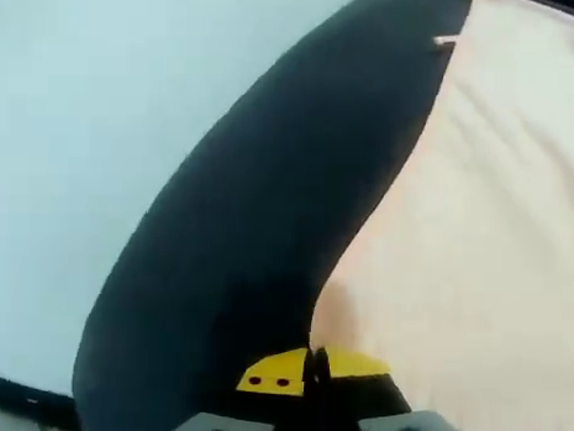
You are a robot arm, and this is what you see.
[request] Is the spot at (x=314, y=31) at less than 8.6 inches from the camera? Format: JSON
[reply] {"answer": false}
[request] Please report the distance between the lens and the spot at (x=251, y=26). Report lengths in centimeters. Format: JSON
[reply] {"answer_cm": 36}
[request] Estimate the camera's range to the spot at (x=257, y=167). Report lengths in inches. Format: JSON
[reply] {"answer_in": 10}
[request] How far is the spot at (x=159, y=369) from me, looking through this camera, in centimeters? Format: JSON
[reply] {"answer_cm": 18}
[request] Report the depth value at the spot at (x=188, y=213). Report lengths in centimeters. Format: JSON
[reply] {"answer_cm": 28}
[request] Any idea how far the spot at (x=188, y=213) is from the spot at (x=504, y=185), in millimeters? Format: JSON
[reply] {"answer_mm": 296}
